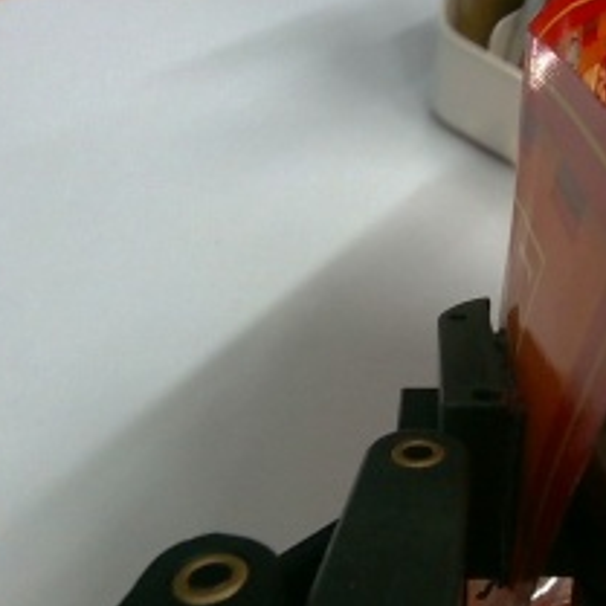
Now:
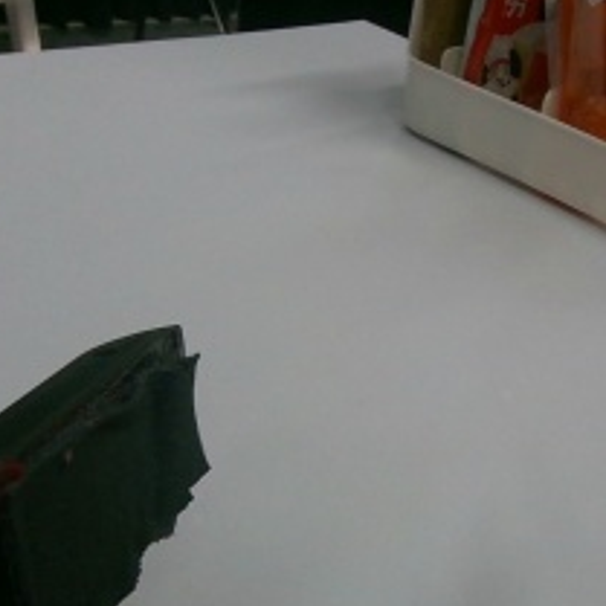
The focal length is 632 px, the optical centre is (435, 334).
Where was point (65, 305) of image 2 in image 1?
[9, 594]
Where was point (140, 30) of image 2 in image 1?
out of view
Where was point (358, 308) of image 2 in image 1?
hidden
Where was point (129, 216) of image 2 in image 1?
[82, 370]
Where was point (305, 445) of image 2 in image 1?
out of view
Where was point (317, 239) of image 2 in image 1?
[345, 367]
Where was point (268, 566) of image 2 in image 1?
out of view
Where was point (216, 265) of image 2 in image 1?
[215, 453]
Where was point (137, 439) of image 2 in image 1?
on the gripper
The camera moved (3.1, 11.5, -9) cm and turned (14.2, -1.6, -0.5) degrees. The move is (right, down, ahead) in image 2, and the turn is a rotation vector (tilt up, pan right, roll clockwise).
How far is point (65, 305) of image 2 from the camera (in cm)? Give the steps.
Same point in image 1: (9, 594)
Lens distortion: small
With the camera's turn undone = (9, 594) rotated by (-14.2, 1.6, 0.5) degrees = (-29, 790)
Disparity in y = 790 - 305 = 485 px
Pixels from centre = 790 - 334 = 456 px
Depth = (focal length · move down - pixels from centre · move ahead) / disparity = (632 · 11.5 - 456 · (-9)) / 485 = (7268 - (-4104)) / 485 = 11372 / 485 = 23.4 cm
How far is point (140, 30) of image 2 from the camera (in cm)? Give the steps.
Same point in image 1: out of view, so can't triangulate
Depth by eye ≈ 217.3 cm
